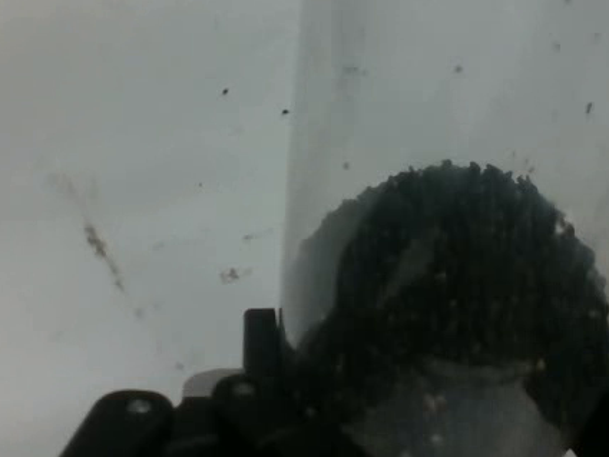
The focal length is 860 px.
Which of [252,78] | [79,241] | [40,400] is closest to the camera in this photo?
[40,400]

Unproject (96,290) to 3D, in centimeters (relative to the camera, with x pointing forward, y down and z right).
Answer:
(33.0, 2.4, -8.0)

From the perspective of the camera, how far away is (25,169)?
1.245 feet

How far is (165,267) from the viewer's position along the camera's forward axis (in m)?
0.334

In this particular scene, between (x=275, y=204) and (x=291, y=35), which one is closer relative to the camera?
(x=275, y=204)

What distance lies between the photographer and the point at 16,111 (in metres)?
0.406

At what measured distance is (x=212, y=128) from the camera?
383mm

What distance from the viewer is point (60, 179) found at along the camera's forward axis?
14.67 inches

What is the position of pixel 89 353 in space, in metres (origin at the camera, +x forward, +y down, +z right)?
(0.312, 0.045, -0.077)

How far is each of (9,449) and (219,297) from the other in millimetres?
88

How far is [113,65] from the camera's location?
42.1 centimetres

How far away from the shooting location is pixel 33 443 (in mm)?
291

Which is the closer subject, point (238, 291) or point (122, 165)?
point (238, 291)

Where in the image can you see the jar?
[492,136]

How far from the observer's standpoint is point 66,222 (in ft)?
1.168

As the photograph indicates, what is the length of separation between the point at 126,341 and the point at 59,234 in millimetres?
66

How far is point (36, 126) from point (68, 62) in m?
0.047

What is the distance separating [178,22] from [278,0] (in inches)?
2.06
